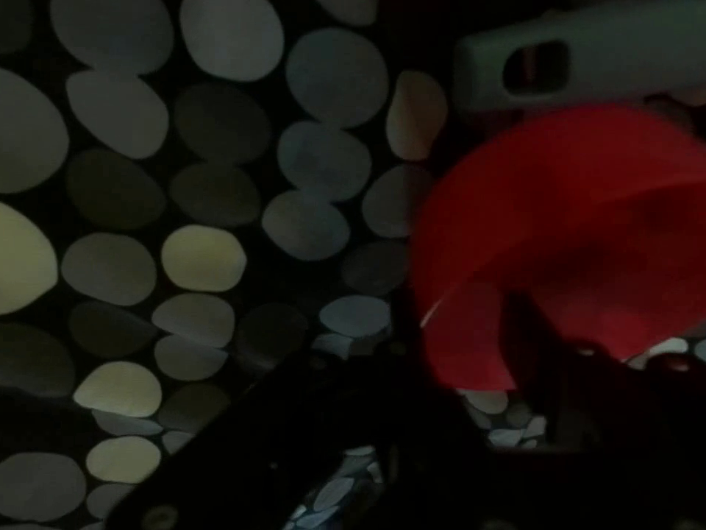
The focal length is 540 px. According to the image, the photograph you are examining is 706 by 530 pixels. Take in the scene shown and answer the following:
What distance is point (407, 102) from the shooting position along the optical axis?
175mm

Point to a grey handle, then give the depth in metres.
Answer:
[621,59], 0.144 metres

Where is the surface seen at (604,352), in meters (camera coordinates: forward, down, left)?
(0.128, 0.021, -0.060)

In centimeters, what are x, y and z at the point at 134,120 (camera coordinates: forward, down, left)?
(16.9, -4.5, 6.8)

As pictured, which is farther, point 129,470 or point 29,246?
point 129,470

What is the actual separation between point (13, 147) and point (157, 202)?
44 millimetres

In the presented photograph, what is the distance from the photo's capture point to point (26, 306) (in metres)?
0.193

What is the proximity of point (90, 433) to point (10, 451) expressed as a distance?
0.116ft

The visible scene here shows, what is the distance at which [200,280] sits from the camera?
210 millimetres

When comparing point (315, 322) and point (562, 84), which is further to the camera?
point (315, 322)

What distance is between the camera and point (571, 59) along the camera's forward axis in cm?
14.1

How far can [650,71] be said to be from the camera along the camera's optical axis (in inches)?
5.81

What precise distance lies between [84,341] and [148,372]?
2.9cm

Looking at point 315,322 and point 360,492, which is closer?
point 315,322

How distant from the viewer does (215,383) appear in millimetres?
239

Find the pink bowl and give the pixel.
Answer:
[592, 192]

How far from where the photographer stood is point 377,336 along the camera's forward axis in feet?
0.808

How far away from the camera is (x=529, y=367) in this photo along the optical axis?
0.143 m

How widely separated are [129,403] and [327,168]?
0.431 ft
